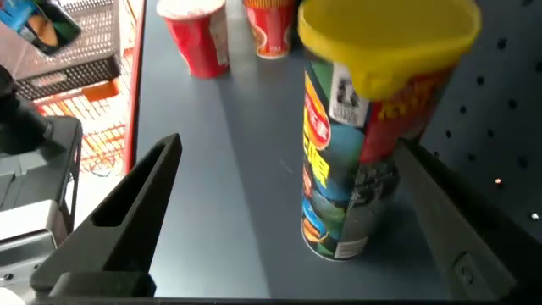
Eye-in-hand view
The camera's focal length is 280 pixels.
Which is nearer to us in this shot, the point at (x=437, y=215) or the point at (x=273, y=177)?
The point at (x=437, y=215).
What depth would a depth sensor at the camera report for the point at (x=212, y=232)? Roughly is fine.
11 inches.
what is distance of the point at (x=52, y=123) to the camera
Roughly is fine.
21 inches.
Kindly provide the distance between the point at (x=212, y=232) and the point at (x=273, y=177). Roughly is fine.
4 inches.
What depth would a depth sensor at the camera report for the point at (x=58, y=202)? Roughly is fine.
17 inches.
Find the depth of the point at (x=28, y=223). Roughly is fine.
16 inches.
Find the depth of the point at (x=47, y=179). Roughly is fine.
18 inches.
